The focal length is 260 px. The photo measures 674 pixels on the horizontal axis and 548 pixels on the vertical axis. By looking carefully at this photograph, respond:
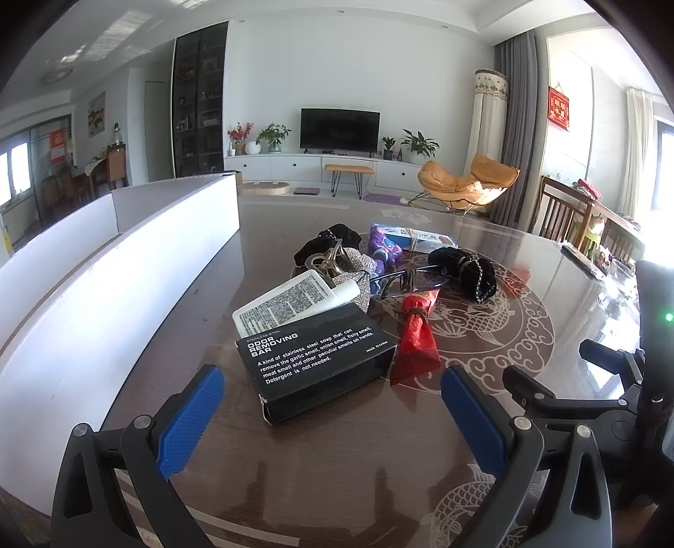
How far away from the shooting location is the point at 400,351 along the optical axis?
18.5 centimetres

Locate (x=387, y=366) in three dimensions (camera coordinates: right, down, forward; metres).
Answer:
(0.043, 0.053, 0.182)

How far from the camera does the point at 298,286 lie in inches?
8.18

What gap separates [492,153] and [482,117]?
0.45 meters

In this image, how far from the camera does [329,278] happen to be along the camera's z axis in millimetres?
223

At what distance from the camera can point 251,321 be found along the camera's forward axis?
190mm

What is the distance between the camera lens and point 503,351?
217 mm

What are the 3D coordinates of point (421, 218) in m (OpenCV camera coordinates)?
(0.210, -0.168, 0.541)

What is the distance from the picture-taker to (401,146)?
2.57 metres

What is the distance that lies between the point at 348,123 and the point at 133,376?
120.02 inches

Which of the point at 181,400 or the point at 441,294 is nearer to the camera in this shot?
the point at 181,400

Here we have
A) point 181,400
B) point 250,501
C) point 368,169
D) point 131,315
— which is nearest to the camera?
point 181,400

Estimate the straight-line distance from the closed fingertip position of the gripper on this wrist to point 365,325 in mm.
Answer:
60

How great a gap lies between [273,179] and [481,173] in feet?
7.44

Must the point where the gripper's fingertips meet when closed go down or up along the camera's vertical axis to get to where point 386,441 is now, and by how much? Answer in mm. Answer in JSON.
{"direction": "down", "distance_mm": 65}

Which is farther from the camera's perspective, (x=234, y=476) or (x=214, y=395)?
(x=234, y=476)

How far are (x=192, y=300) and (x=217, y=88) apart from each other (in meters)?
3.36

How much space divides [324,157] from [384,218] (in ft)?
8.09

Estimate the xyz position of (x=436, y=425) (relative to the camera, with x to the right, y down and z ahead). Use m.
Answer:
(0.078, 0.095, 0.158)

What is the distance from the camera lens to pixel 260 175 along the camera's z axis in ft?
8.97

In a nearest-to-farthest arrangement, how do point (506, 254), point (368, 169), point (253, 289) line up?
point (253, 289) → point (506, 254) → point (368, 169)

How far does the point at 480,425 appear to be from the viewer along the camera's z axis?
69 millimetres

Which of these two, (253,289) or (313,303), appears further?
(253,289)

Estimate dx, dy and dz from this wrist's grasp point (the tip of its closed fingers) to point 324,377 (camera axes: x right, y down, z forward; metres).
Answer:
(-0.002, 0.015, 0.017)

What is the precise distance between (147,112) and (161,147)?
799 mm

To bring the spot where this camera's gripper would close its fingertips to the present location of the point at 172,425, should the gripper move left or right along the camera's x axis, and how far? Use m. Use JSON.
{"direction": "left", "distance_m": 0.050}

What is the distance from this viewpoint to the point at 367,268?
0.25 metres
